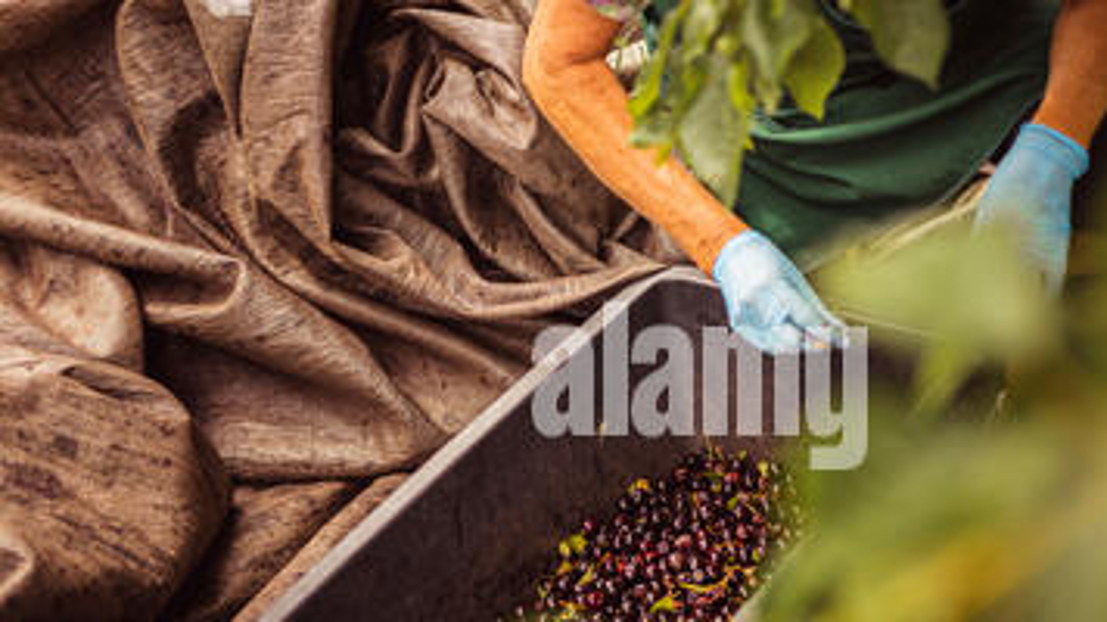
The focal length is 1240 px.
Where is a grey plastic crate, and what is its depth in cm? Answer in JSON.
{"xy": [430, 583], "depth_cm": 110.9}
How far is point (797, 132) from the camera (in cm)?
134.9
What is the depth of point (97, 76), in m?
1.448
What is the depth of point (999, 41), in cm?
132.2
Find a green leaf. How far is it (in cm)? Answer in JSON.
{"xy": [716, 132], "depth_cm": 67.1}
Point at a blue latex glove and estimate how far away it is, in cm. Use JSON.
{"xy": [1037, 197], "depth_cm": 127.3}
